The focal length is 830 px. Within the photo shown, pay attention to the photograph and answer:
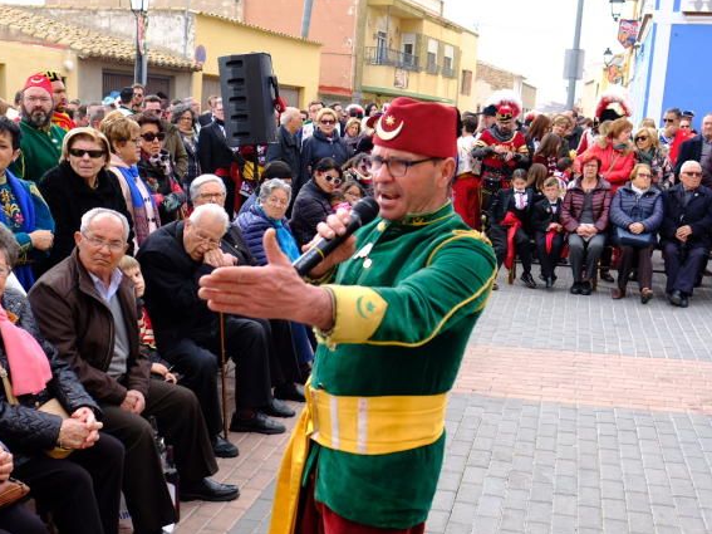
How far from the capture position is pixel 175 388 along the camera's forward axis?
4.51m

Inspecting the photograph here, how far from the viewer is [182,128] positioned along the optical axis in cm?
1035

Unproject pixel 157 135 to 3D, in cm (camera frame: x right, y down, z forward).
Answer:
(-179, -119, 754)

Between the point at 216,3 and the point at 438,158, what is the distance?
38.7 meters

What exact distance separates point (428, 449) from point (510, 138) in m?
9.77

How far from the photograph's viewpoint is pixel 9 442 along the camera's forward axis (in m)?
3.40

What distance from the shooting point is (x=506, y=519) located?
4564 millimetres

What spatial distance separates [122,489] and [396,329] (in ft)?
8.39

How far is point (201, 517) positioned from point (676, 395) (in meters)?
4.26

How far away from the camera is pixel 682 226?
1039cm

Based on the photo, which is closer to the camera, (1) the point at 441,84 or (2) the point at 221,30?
(2) the point at 221,30

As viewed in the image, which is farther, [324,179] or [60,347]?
[324,179]

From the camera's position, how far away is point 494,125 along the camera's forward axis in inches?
470

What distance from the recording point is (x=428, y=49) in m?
42.6

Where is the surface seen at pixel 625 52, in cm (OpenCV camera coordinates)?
(1097, -871, 3396)

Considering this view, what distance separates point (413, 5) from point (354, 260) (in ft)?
130

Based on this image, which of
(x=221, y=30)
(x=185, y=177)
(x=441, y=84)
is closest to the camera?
(x=185, y=177)

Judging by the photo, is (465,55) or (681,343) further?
(465,55)

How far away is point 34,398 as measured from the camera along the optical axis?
362 cm

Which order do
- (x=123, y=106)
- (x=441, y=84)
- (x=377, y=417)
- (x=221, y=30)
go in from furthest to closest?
(x=441, y=84) → (x=221, y=30) → (x=123, y=106) → (x=377, y=417)

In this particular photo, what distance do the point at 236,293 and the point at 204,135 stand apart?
8212mm

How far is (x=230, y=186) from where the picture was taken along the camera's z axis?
9828mm

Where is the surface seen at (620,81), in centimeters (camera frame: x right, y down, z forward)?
(1215, -851, 3827)
